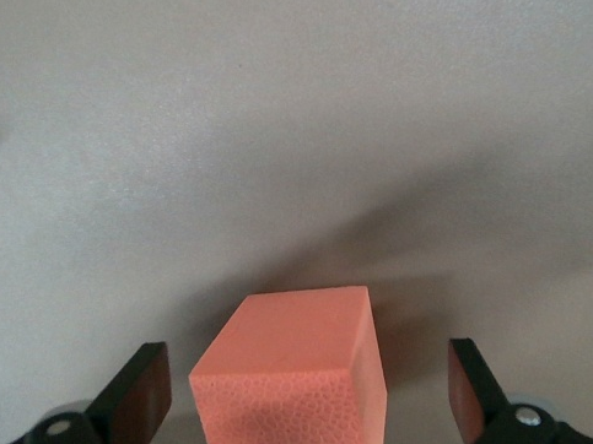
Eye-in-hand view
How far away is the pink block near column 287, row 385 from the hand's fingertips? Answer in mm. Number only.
16

